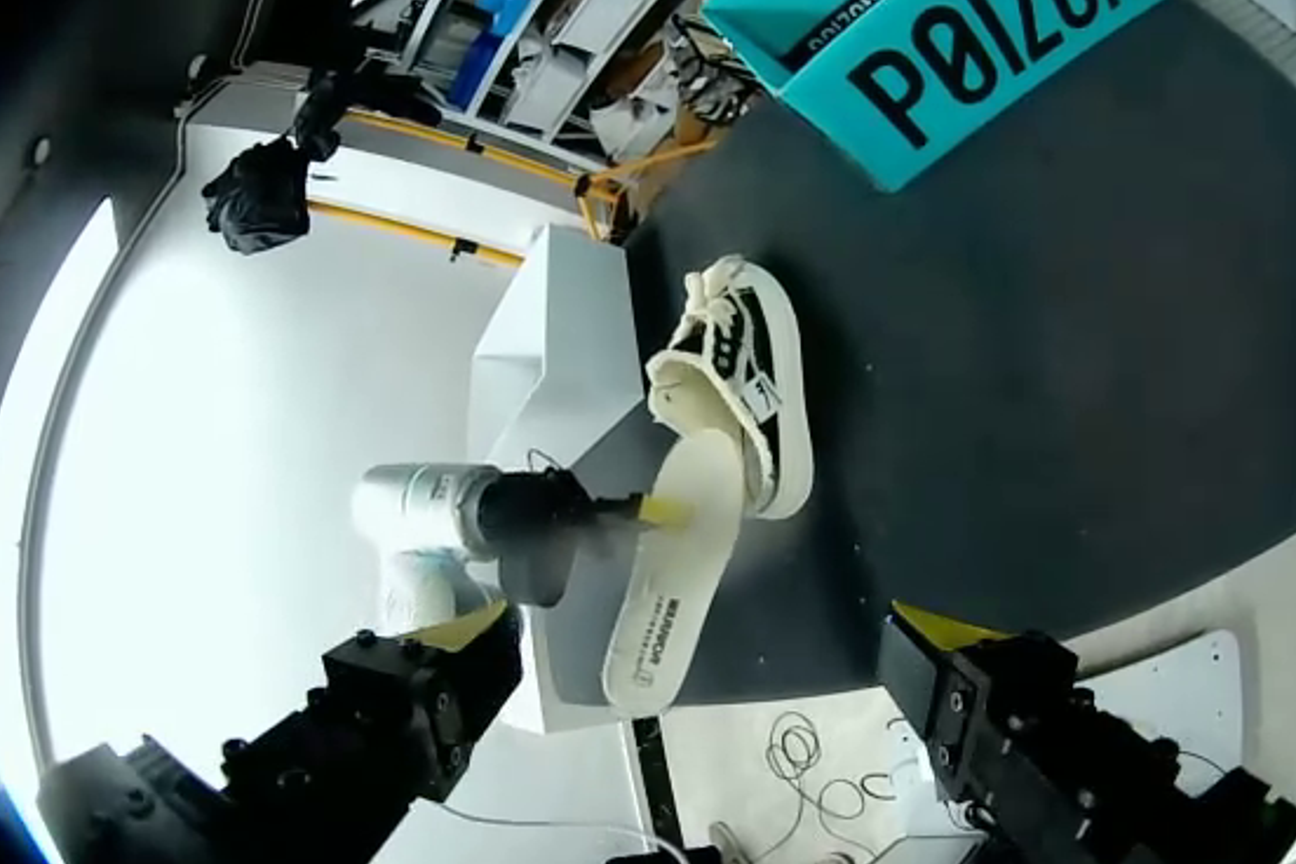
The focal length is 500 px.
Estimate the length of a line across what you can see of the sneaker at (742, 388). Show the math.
True span ≈ 13.7 cm
Edges: (648, 399), (802, 382)
Span in pixels = sqrt((802 - 648)^2 + (399 - 382)^2) = 155 px
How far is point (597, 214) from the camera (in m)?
2.258
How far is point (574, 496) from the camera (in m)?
0.403
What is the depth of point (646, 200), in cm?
217.0
